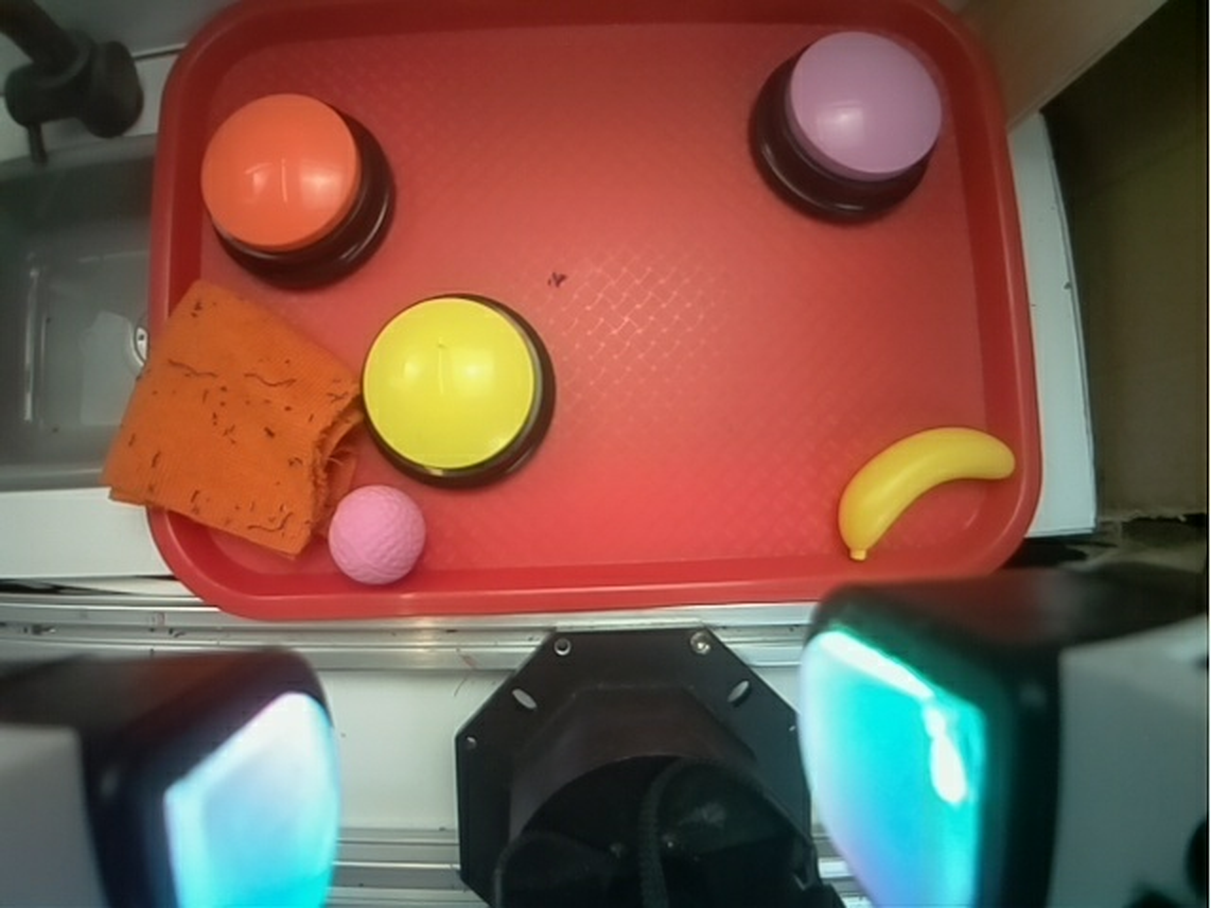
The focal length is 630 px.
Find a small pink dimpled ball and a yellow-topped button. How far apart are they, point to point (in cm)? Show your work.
Small pink dimpled ball: at (379, 532), depth ~ 25.2 cm
Yellow-topped button: at (458, 386), depth ~ 25.1 cm
Difference across the image ~ 6.7 cm
Depth difference = 25.2 - 25.1 = 0.1 cm
Total distance = sqrt(difference across the image**2 + depth difference**2) = sqrt(6.7**2 + 0.1**2) = 6.7 cm
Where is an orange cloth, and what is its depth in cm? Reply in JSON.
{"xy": [229, 419], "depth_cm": 25.3}
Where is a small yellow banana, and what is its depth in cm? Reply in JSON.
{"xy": [922, 481], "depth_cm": 26.4}
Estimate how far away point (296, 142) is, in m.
0.255
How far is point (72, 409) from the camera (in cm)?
29.6
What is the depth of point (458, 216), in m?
0.291
